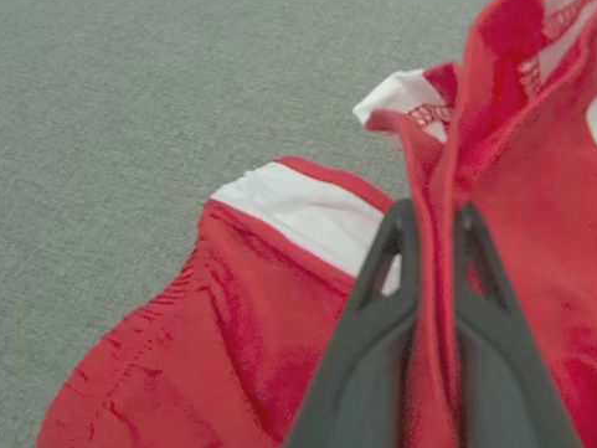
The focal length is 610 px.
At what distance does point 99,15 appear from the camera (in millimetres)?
387

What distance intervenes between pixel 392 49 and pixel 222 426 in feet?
0.724

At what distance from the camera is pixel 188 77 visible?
13.03 inches

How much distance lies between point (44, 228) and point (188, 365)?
0.142 m

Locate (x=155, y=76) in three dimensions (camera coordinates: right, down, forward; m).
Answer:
(-0.072, -0.077, 0.336)

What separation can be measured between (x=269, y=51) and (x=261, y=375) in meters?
0.212

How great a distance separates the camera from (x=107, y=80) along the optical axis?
34.2cm

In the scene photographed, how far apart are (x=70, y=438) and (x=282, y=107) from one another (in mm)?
173

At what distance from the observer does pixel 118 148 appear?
308mm

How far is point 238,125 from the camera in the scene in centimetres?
29.9

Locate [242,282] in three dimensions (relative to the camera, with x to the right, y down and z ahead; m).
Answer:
(-0.015, 0.016, 0.184)

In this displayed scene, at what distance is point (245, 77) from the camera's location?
32.2cm

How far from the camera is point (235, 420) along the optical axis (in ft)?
0.532

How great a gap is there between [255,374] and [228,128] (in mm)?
157

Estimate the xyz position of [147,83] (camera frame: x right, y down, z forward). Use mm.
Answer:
(-76, -73, 334)

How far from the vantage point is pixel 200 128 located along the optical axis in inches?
11.94

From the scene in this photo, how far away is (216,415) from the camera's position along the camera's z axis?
165mm

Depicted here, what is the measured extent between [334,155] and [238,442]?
0.145m
